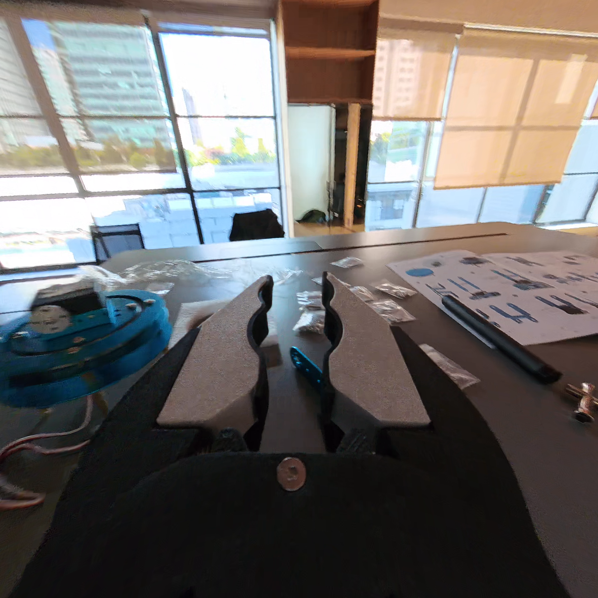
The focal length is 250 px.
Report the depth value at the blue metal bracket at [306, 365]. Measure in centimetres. 23.0 centimetres.
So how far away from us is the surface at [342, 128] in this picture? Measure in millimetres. 2764 millimetres.
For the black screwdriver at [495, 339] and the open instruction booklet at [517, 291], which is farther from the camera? The open instruction booklet.
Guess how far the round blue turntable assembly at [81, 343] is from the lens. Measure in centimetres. 17.3 centimetres.
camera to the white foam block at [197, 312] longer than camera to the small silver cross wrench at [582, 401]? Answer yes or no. Yes.
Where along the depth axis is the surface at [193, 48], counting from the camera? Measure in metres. 2.653 metres.
